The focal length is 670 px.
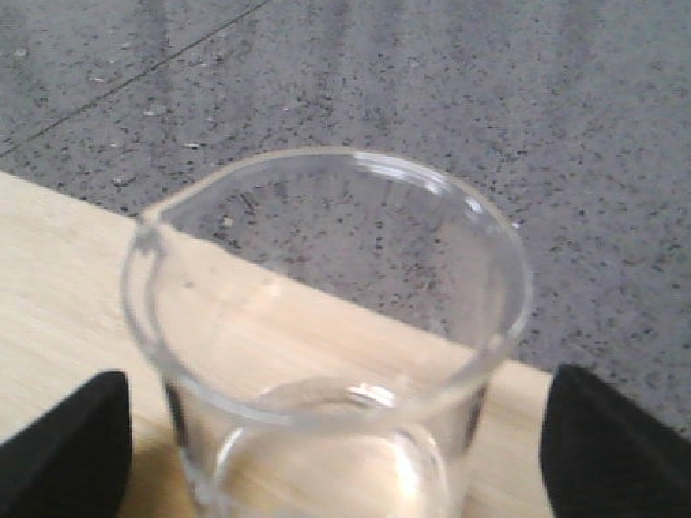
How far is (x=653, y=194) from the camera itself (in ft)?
0.754

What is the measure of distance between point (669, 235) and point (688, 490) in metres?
0.152

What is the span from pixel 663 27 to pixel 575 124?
0.415ft

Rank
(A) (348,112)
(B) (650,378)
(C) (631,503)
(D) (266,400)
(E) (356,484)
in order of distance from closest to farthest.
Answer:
(C) (631,503) < (E) (356,484) < (D) (266,400) < (B) (650,378) < (A) (348,112)

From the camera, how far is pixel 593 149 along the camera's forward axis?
25.1 centimetres

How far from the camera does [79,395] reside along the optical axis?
0.337 ft

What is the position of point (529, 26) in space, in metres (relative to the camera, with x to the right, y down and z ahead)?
(0.096, -0.121, 0.344)

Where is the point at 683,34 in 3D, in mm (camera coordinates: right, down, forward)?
(173, -115, 339)

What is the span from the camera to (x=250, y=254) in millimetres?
126

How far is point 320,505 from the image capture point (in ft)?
0.386

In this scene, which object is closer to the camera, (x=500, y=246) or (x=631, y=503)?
(x=631, y=503)

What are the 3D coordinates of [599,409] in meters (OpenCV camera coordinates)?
(0.037, 0.022, 0.099)

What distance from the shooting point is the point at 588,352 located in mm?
174

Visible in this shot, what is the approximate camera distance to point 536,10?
0.362m

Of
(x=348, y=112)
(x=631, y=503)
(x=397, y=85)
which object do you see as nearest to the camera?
(x=631, y=503)

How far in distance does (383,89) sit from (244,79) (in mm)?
61

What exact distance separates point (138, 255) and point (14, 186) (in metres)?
0.126

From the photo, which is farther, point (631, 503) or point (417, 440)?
point (417, 440)

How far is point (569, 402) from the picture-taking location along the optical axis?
109 millimetres

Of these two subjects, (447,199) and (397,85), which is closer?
(447,199)

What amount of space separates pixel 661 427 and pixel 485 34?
0.917 ft

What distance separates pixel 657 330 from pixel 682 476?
108mm

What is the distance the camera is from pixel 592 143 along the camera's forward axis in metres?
0.255
